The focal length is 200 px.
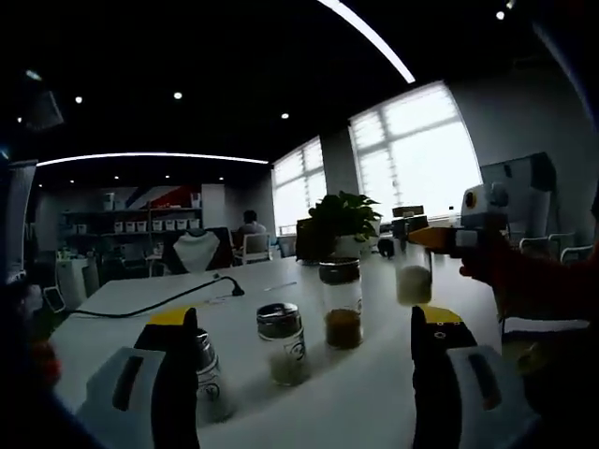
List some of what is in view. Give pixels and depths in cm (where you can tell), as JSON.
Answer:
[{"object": "white table", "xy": [374, 394]}, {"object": "black cable", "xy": [159, 303]}, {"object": "potted plant", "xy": [342, 221], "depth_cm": 100.3}, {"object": "steel-lidded bottle", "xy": [282, 343], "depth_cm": 15.9}]

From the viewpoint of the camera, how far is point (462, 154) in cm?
163.6

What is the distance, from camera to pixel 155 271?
2.339m

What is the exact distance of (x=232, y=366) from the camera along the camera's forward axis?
0.190 meters

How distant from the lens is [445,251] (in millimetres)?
198

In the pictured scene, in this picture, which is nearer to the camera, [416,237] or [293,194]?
[416,237]

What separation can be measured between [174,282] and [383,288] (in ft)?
2.602

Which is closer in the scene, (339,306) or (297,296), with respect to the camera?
(339,306)

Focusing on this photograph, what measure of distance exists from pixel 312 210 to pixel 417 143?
1949mm

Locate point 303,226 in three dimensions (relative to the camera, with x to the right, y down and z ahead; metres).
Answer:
(-0.015, 0.019, 1.179)

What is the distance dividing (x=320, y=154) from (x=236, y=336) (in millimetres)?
3469

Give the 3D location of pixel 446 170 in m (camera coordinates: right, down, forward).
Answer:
(1.664, -0.626, 1.830)

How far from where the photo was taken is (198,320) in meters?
0.330

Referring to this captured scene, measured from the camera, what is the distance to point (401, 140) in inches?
88.34

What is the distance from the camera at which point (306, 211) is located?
3.750 metres

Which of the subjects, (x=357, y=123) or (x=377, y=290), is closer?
(x=377, y=290)

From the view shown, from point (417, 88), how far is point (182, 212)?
5410mm

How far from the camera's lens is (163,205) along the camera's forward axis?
13.171 ft
